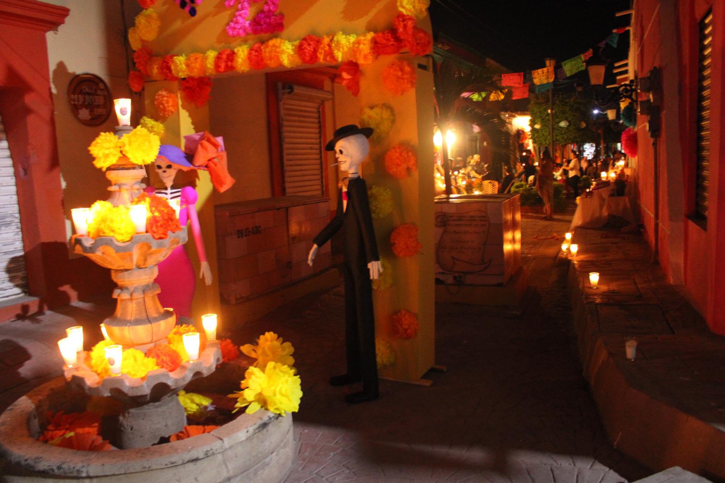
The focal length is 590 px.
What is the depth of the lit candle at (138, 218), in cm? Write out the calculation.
Edge pixels: (138, 204), (138, 233)
Physical span ≈ 18.6 cm
Span in pixels = 233 - 204 = 29 px
Distance from the camera = focal length × physical span / span in pixels = 590 × 18.6 / 29 = 378.4 cm
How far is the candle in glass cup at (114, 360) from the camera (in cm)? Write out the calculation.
Edge pixels: (113, 344), (113, 376)
Physical span ≈ 19.8 cm
Span in pixels = 376 - 344 = 32 px
Distance from the camera = focal length × physical span / span in pixels = 590 × 19.8 / 32 = 365.1 cm
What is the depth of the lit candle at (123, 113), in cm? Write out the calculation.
Edge pixels: (122, 98), (122, 126)
Physical span ≈ 18.8 cm
Span in pixels = 126 - 98 = 28 px
Distance from the camera = focal length × physical span / span in pixels = 590 × 18.8 / 28 = 396.1 cm
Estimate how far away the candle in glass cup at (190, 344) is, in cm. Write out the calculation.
Edge pixels: (191, 332), (191, 361)
Physical span ≈ 19.1 cm
Span in pixels = 361 - 332 = 29 px
Distance from the camera = focal length × physical span / span in pixels = 590 × 19.1 / 29 = 388.6 cm
